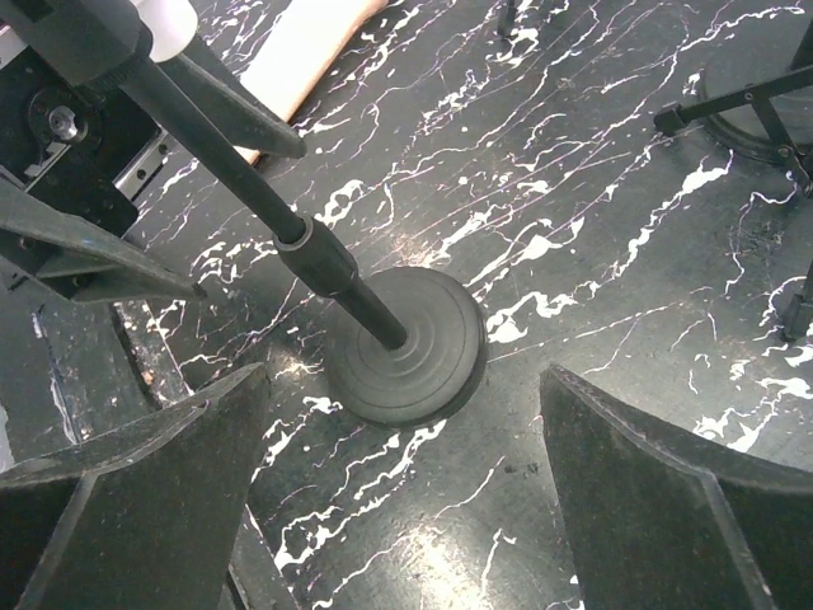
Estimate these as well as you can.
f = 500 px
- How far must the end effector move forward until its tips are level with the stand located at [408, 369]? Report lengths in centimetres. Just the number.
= 8.9
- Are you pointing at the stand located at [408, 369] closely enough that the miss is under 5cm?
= No.
